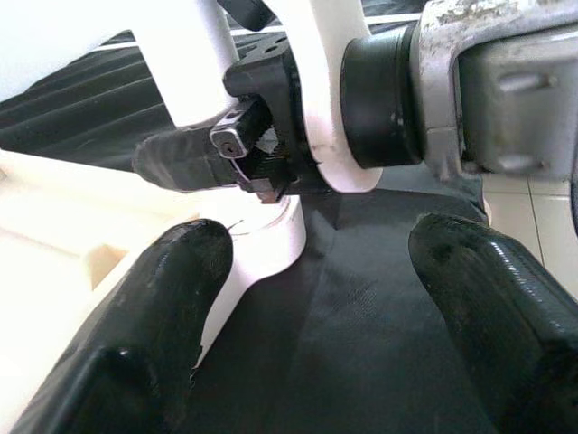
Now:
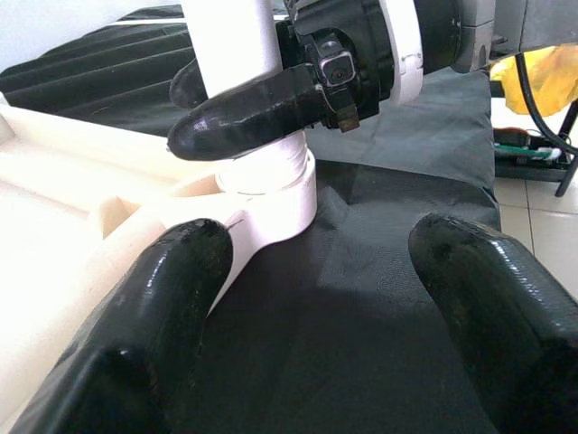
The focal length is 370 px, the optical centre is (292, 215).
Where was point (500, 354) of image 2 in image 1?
on the gripper
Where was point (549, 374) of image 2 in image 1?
on the gripper
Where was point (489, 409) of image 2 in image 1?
on the gripper
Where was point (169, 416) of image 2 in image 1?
on the gripper
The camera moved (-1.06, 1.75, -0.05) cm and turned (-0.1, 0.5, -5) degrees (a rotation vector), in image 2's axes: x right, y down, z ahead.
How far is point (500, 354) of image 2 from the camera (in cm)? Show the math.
Same point in image 1: it moves with the camera, so can't triangulate
Estimated depth ≈ 6.5 cm
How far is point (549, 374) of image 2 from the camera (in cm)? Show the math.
Same point in image 1: it moves with the camera, so can't triangulate
Estimated depth ≈ 5.8 cm
